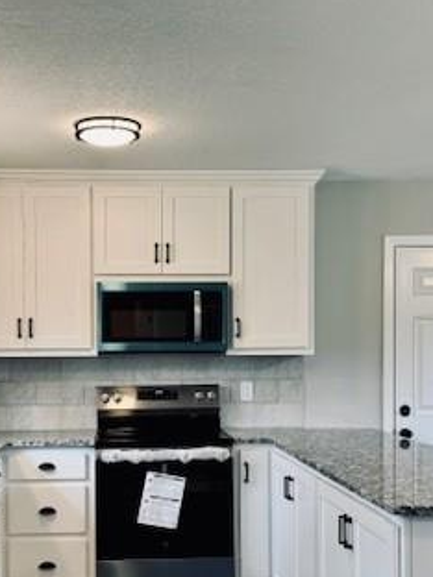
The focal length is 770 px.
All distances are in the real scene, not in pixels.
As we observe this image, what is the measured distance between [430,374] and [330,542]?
6.59ft

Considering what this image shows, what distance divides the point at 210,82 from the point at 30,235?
1.70 metres

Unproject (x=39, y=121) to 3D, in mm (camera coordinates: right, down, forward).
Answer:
(-772, -721, 3411)

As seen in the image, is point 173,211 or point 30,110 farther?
point 173,211

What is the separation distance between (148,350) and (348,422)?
132 cm

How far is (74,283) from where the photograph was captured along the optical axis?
14.1ft

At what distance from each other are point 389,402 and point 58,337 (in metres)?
1.99

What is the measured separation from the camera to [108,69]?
9.35 feet

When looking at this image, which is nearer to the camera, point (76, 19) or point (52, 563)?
point (76, 19)

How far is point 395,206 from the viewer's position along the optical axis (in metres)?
4.83

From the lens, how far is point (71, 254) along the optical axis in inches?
170

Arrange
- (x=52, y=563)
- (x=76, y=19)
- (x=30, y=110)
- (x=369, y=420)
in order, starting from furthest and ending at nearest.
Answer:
(x=369, y=420) → (x=52, y=563) → (x=30, y=110) → (x=76, y=19)

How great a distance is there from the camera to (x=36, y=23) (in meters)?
2.45

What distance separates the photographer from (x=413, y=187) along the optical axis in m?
4.85

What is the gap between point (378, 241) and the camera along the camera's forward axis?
4792 mm

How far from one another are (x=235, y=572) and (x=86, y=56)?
2.69 metres

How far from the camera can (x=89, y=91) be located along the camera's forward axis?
3.07 metres

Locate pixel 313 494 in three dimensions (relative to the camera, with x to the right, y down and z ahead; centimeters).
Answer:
(41, 88, 325)

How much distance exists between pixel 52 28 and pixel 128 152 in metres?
1.51

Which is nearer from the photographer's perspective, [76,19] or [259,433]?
[76,19]

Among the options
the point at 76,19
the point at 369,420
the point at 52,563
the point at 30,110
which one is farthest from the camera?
the point at 369,420

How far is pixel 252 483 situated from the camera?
13.4ft

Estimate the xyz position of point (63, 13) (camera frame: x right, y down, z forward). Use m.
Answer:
(-0.46, -0.82, 2.40)
